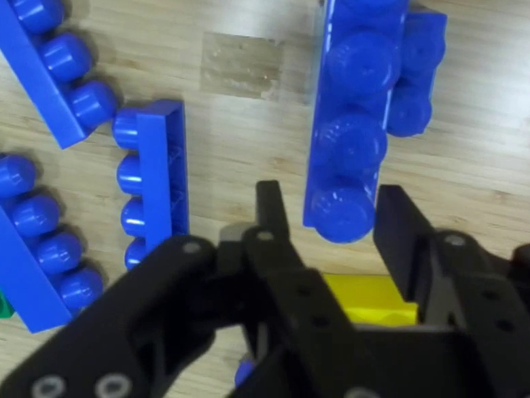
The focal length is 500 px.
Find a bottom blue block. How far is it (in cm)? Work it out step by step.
Position in the image: (418, 69)
Opposite edges: (405, 136), (430, 12)
Span in pixels = sqrt((430 - 405)^2 + (136 - 12)^2) = 126 px
Physical span: about 6.1 cm
Distance from the camera = focal length * physical span / span in pixels = 500 * 6.1 / 126 = 24.2 cm
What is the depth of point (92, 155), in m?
0.343
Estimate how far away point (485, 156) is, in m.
0.312
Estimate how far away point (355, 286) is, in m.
0.340
